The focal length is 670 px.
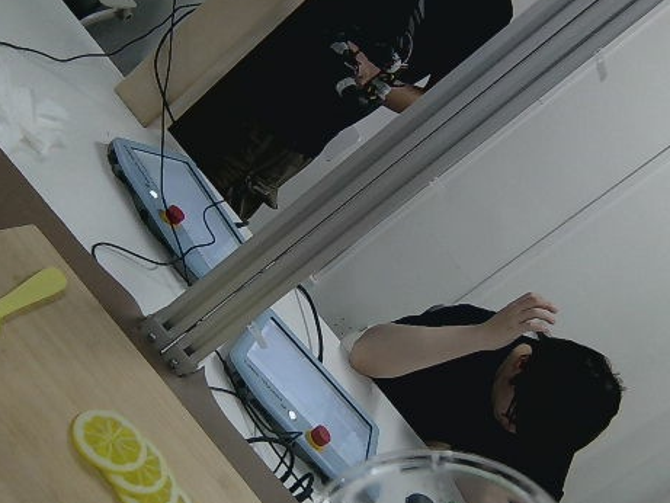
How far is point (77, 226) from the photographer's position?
898 mm

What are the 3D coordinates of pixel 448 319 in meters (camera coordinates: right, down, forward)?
(0.245, 0.146, 1.435)

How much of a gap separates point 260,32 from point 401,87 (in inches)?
17.89

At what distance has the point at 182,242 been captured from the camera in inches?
40.63

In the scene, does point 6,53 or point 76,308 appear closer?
point 76,308

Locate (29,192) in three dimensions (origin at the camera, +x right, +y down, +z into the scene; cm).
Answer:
(-29.6, -5.7, 67.1)

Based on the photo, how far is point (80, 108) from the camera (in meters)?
1.124

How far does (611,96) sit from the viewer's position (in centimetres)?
232.1

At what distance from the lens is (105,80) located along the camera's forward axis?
50.21 inches

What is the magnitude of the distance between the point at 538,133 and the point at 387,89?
1.270m

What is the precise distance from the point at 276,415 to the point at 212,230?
363 mm

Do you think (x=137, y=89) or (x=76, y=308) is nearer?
(x=76, y=308)

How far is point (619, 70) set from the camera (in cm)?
229.8

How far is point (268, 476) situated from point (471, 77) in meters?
0.429

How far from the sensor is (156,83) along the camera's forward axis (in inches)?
49.68

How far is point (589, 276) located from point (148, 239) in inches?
74.38

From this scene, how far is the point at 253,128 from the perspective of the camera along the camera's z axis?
160.0 centimetres

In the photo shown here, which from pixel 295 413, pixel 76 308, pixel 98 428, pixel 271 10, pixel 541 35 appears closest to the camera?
pixel 98 428

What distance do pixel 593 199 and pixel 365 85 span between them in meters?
1.420

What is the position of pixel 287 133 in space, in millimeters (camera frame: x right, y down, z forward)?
(-113, -280, 1605)

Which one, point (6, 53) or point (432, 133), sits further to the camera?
point (6, 53)

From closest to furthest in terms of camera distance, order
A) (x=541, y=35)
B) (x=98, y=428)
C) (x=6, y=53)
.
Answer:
(x=98, y=428) < (x=541, y=35) < (x=6, y=53)

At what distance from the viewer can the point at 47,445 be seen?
0.467 m
